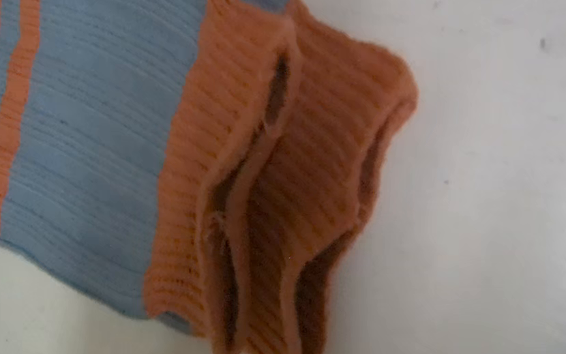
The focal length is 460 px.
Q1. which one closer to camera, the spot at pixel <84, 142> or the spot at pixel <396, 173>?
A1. the spot at pixel <396, 173>

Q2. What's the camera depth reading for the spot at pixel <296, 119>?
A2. about 101 mm

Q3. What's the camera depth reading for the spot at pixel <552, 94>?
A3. about 89 mm

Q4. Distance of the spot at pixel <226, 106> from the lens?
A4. about 110 mm

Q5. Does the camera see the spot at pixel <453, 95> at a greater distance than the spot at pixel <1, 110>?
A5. no

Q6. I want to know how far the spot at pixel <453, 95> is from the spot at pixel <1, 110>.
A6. about 134 mm

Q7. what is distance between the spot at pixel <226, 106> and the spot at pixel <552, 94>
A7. about 71 mm

